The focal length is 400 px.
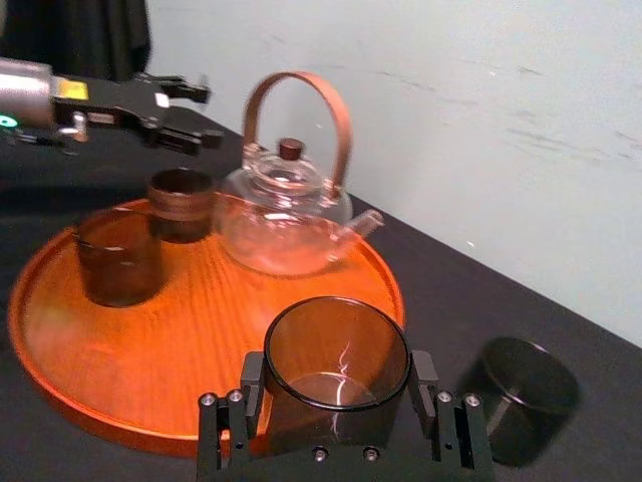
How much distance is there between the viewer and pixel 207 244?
0.433m

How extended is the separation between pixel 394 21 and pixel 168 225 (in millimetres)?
376

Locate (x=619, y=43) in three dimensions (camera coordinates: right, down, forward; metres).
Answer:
(0.266, -0.183, 0.352)

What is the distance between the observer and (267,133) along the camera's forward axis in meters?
0.744

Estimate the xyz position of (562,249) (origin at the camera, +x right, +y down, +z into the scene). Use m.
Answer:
(0.269, 0.003, 0.441)

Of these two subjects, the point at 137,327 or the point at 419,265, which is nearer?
the point at 137,327

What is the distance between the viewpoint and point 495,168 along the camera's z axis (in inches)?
18.37

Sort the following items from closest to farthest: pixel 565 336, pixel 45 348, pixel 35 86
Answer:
pixel 45 348 < pixel 35 86 < pixel 565 336

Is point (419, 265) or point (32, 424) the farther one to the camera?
point (419, 265)

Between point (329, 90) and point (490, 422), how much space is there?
11.23 inches

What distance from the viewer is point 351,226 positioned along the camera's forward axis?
37.5 centimetres

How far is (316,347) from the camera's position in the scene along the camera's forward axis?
205 millimetres

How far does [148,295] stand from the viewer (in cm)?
34.2

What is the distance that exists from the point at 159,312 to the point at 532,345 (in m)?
0.296

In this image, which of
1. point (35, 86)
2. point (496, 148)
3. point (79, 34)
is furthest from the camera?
point (79, 34)

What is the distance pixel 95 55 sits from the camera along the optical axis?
92.1cm

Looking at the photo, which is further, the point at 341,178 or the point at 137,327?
the point at 341,178

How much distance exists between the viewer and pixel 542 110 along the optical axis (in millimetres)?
413

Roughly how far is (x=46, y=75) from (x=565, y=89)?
1.617 feet

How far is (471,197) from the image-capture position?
0.497 m

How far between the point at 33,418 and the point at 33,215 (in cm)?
27.8

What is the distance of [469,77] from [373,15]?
0.535ft

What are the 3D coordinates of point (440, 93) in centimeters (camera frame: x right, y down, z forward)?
(14.5, -18.9, 48.5)
